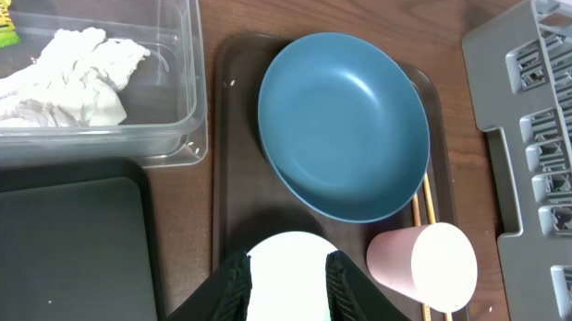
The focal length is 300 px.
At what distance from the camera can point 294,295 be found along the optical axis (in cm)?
28.6

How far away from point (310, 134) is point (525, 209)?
0.993 ft

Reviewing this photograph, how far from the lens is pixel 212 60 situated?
31.7cm

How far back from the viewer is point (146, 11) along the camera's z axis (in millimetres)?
304

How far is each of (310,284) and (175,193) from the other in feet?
0.512

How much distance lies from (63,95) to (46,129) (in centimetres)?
9.5

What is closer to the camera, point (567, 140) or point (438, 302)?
point (438, 302)

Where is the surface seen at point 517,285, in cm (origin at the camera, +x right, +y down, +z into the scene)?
(30.5, 16.5, 39.0)

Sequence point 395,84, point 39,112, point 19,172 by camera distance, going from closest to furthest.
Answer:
point 19,172
point 39,112
point 395,84

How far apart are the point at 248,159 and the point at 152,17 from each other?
17.5 centimetres

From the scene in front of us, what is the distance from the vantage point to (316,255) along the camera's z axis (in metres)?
0.284

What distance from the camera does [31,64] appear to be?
0.833ft

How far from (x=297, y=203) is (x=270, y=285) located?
3.37 inches

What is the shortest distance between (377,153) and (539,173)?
213 mm

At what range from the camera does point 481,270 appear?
1.297 feet

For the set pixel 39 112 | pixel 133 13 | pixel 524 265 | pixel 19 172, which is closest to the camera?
pixel 19 172

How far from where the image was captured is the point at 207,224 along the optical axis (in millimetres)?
284

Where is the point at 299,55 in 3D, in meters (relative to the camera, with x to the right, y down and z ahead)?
(0.015, -0.110, 0.316)

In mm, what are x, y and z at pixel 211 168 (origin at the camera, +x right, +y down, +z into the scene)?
(-73, 8, 295)

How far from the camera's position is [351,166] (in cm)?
35.1

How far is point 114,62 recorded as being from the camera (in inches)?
10.41

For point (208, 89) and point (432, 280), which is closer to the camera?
point (432, 280)

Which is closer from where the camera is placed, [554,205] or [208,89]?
[208,89]
